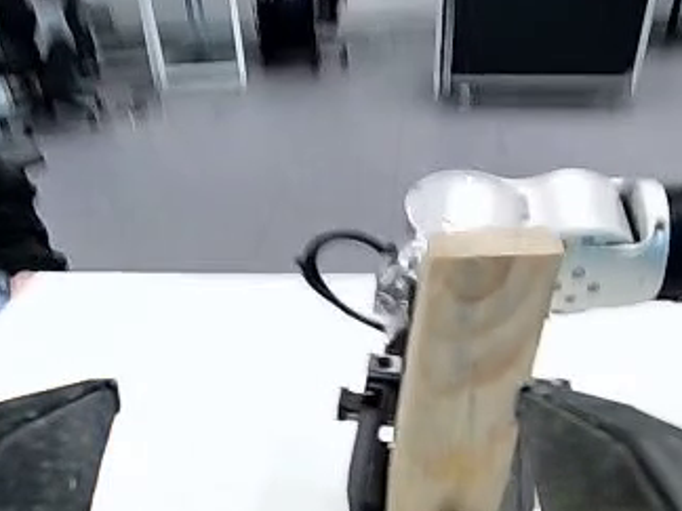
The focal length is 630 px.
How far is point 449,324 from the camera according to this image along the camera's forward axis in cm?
17.3

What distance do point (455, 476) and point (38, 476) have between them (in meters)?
0.14

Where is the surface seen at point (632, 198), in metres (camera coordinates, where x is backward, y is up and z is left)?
(-0.308, 0.025, -0.133)

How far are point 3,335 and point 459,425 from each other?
0.54 metres

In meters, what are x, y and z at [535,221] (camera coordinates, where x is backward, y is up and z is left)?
(-0.306, 0.014, -0.090)

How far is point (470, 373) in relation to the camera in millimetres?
177

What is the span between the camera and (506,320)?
172 mm

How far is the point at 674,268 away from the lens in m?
0.30

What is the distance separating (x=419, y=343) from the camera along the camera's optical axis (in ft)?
0.58

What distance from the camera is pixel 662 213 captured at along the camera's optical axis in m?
0.30

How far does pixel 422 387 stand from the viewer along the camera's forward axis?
180mm

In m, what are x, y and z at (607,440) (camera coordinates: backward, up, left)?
(-0.073, -0.021, -0.030)

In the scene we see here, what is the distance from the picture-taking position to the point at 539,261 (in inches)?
6.59

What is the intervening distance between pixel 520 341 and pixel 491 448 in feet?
0.12

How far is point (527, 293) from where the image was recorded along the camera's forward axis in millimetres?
170
